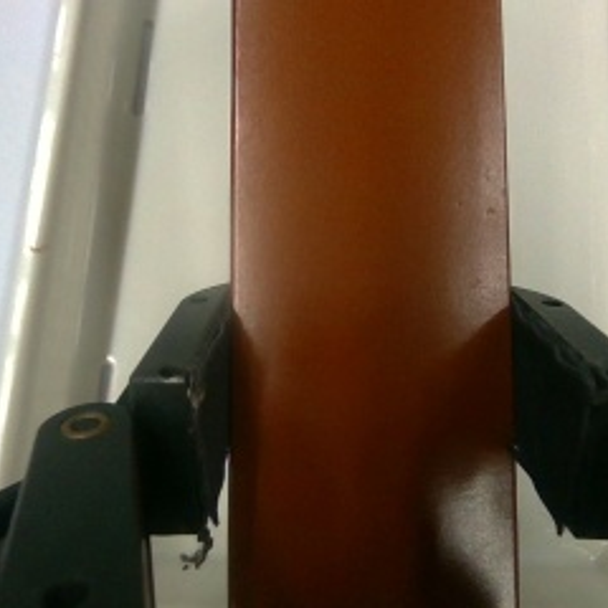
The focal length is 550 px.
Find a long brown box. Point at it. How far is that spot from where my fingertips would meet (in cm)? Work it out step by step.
Where the fingertips would meet: pixel (356, 335), depth ≈ 11.2 cm
Long brown box: pixel (376, 482), depth ≈ 8.8 cm
Ahead = object depth - fingertip depth = 8.8 - 11.2 = -2.4 cm
Right of the fingertips ≈ 0.1 cm
Down from the fingertips ≈ 2.2 cm
Straight-line distance = √(ahead² + right² + down²) = √((-2.4)² + 0.1² + 2.2²) = 3.3 cm
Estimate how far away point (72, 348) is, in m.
0.16
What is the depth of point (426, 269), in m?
0.09
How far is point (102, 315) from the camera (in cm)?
16.9
